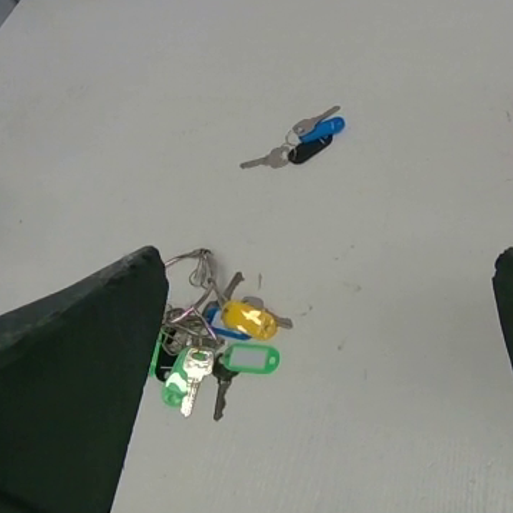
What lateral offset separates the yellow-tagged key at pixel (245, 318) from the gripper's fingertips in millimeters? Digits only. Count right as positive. -72
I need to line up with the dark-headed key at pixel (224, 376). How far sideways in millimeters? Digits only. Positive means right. -88
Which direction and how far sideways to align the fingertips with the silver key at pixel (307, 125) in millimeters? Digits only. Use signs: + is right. -28
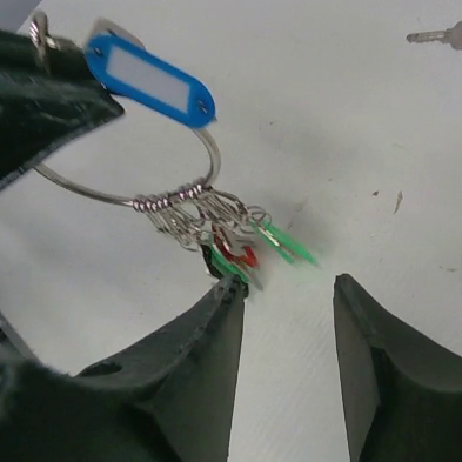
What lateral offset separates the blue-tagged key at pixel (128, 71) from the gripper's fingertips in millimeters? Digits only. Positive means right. -53
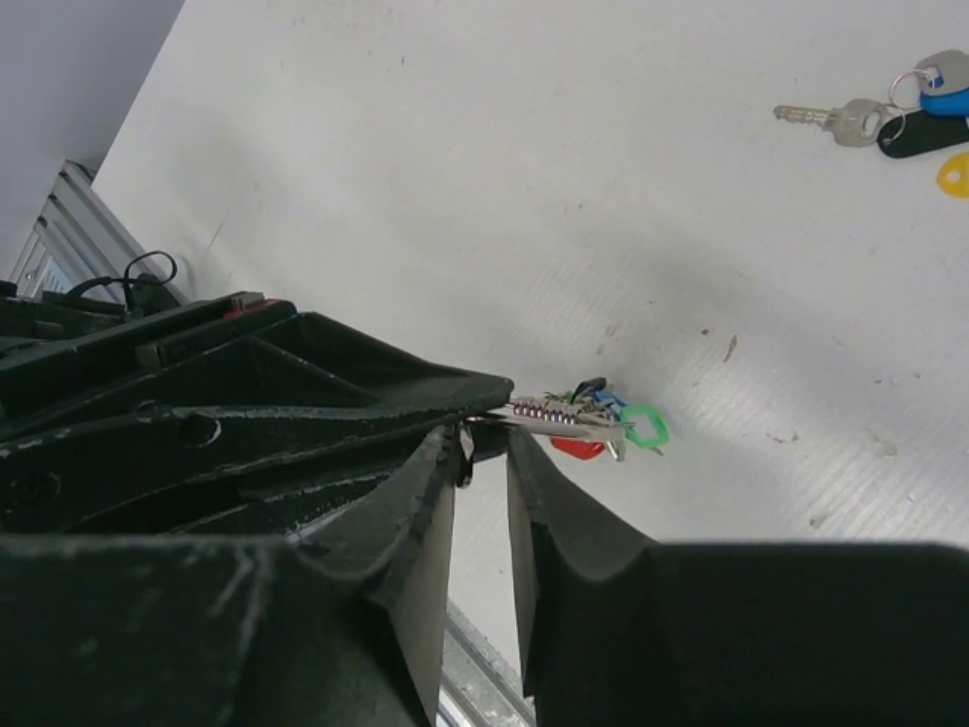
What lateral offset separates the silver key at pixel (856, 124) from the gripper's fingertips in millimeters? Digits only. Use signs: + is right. 194
